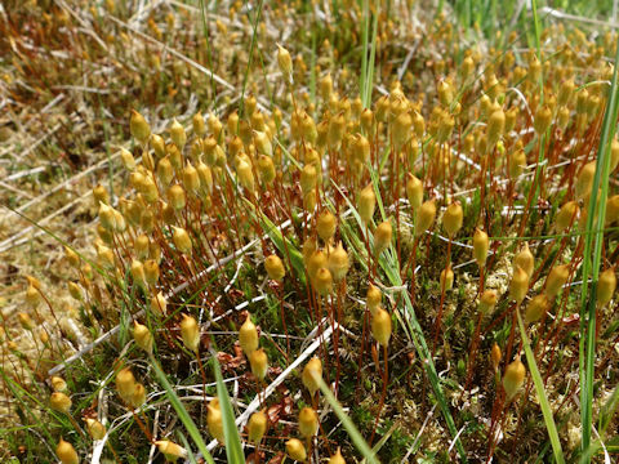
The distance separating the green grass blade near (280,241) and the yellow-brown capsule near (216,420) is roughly 4.4 centimeters.
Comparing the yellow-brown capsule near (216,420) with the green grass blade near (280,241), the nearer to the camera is the yellow-brown capsule.
